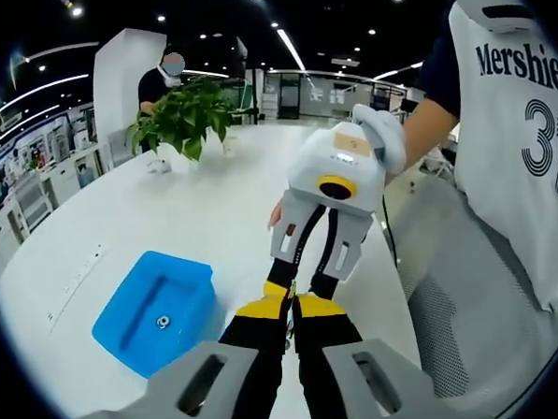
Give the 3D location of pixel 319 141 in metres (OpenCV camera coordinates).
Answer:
(0.028, -0.047, 0.130)

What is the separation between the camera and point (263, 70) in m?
5.256

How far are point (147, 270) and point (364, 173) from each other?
310 millimetres

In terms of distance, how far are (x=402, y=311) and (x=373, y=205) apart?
0.201 m

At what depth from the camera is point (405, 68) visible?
3503 mm

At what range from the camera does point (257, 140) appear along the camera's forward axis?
1095 mm

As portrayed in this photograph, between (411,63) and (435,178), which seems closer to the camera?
(435,178)

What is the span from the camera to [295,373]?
0.161m

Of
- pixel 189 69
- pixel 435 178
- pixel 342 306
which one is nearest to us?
pixel 342 306

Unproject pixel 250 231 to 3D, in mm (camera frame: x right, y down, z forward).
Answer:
(-56, 43, 386)

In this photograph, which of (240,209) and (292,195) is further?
(240,209)

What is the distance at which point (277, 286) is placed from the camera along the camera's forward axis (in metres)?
0.162

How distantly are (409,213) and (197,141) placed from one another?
60.7 cm

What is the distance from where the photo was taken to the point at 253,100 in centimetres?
164.0

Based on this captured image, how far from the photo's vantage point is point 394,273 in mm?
279

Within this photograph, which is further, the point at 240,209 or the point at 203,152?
the point at 203,152

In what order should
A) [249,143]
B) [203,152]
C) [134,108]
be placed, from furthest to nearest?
[134,108]
[249,143]
[203,152]

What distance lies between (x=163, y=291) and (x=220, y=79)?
240.16 inches

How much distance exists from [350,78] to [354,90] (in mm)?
429

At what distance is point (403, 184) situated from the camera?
243.5cm

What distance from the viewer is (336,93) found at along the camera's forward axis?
5.278 metres

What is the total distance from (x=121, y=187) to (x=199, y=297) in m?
0.652

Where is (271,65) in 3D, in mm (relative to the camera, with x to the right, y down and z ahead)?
(-291, -4558, 5055)
